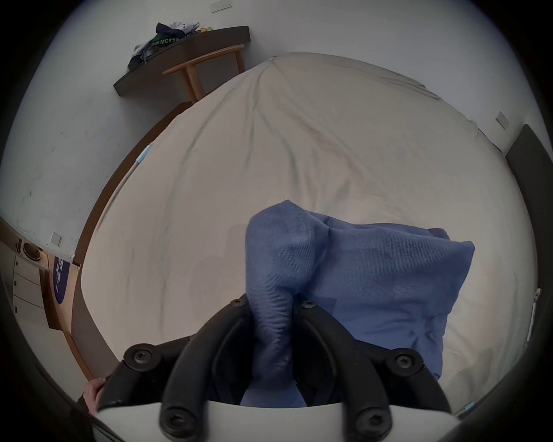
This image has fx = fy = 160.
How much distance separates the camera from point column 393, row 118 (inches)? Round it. about 11 in
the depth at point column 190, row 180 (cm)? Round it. about 21 cm
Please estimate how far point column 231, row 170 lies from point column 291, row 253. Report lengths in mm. about 161 mm
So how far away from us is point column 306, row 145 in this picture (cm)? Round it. about 23 cm
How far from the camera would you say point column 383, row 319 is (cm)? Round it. about 11 cm
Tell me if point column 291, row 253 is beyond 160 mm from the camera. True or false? false
